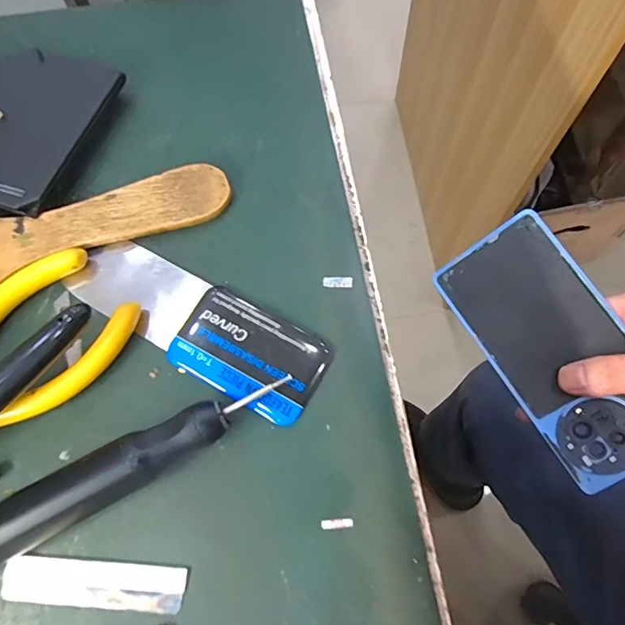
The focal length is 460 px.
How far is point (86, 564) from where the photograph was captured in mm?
148

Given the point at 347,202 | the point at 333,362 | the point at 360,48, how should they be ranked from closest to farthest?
1. the point at 333,362
2. the point at 347,202
3. the point at 360,48

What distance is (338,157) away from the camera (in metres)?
0.203

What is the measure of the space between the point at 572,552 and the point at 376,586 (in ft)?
1.093

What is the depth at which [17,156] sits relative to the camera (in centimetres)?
19.5

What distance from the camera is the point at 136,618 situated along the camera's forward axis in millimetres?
140

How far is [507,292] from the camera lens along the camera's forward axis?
0.277m

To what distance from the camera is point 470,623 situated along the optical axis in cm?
72.4

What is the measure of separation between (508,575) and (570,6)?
823 mm

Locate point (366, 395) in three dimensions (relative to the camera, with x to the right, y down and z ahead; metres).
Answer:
(0.020, 0.030, 0.164)

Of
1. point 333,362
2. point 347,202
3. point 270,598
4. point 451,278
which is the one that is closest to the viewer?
point 270,598

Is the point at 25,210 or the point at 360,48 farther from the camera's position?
the point at 360,48

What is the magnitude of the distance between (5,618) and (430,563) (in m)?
0.135

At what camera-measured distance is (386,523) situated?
148 mm

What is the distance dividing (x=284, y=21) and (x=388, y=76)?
1103mm

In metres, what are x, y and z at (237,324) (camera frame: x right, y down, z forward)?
(-0.028, 0.005, 0.173)

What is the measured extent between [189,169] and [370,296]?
0.296 ft

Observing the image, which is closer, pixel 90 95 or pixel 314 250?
pixel 314 250

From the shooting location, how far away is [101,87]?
8.16 inches

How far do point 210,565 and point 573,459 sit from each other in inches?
8.64

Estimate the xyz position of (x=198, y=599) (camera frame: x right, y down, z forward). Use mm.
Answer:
(-36, 91, 142)

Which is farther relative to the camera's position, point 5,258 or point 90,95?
point 90,95

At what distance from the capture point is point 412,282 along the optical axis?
1.017m
